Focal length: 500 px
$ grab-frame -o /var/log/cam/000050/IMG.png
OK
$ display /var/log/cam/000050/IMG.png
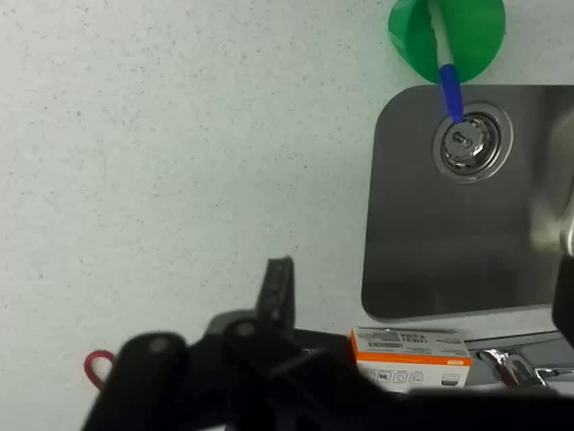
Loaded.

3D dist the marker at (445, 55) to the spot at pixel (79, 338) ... 42 cm
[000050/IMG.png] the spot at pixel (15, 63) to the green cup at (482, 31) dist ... 36 cm
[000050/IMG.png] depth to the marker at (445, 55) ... 36 cm
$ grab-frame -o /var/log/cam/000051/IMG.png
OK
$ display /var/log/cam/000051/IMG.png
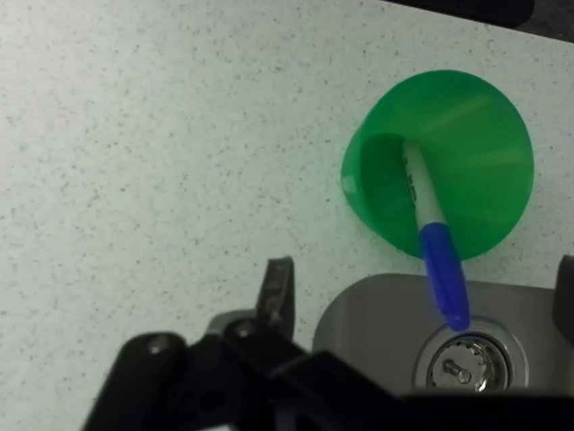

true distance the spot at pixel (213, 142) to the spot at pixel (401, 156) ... 10 cm
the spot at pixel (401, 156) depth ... 26 cm
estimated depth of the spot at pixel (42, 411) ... 25 cm
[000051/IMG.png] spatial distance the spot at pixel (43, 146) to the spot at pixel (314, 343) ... 17 cm
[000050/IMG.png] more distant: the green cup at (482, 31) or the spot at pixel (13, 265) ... the spot at pixel (13, 265)
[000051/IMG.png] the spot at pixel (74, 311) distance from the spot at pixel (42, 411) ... 5 cm
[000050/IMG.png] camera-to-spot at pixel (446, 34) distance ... 38 cm
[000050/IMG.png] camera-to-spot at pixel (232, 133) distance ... 44 cm
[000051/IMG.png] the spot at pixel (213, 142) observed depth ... 26 cm
